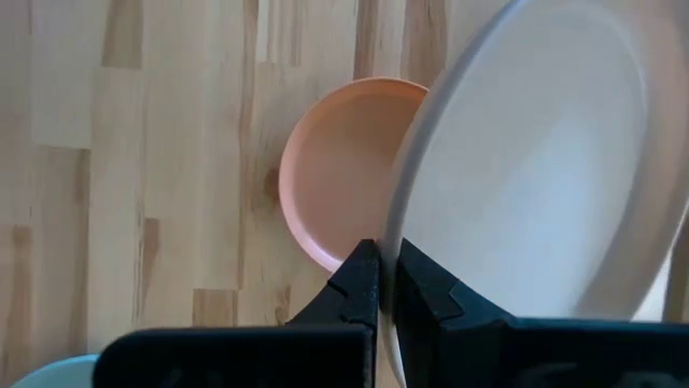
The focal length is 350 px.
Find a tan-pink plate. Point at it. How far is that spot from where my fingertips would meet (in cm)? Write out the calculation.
Where the fingertips would meet: at (384, 254), depth ≈ 10.9 cm
Tan-pink plate: at (348, 135), depth ≈ 32.8 cm
Forward = object depth − fingertip depth = 32.8 − 10.9 = 21.9 cm
Right of the fingertips ≈ -1.3 cm
Down from the fingertips ≈ -7.5 cm
Distance = √(forward² + right² + down²) = √(21.9² + (-1.3)² + (-7.5)²) = 23.2 cm
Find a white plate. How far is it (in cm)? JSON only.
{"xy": [539, 194], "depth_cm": 14.2}
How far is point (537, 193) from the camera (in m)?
0.141
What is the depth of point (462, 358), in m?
0.052
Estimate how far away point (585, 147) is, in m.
0.148
